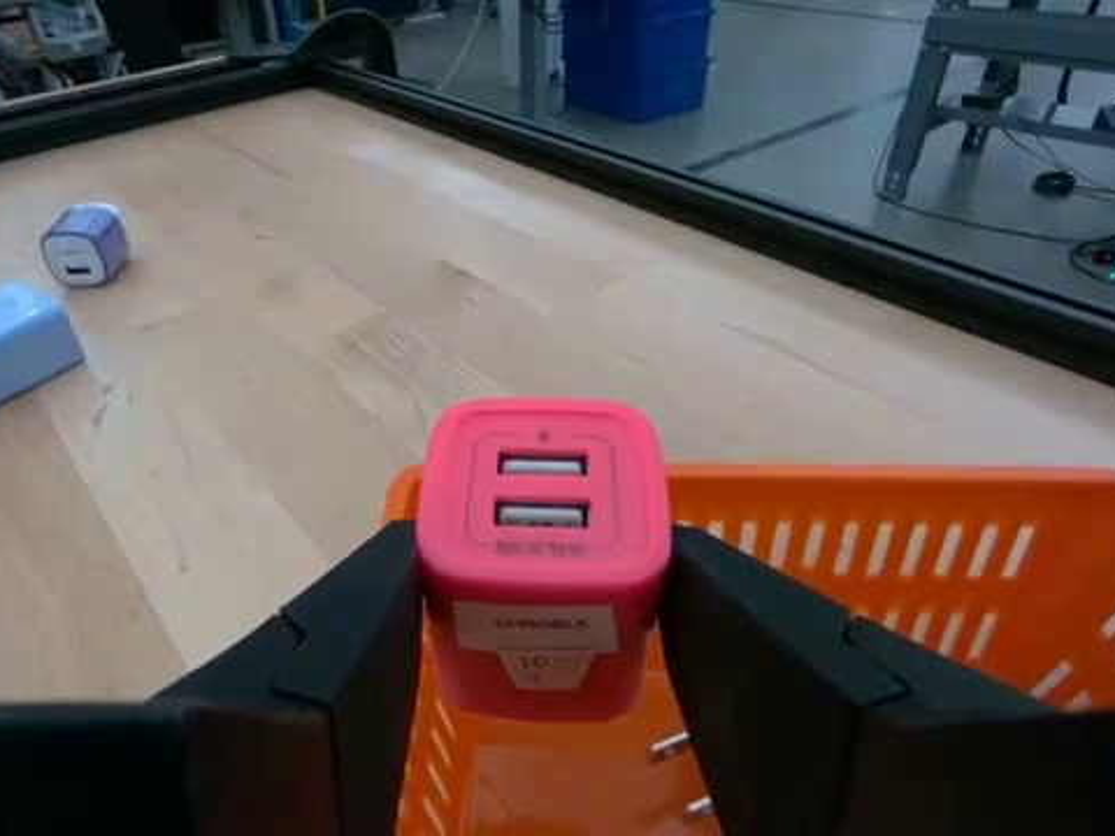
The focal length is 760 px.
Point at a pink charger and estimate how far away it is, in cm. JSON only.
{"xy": [544, 546], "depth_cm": 9.6}
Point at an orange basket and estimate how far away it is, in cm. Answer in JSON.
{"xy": [925, 579], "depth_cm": 16.4}
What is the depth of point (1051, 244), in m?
2.29
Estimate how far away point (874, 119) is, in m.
3.11
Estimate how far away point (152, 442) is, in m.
0.27
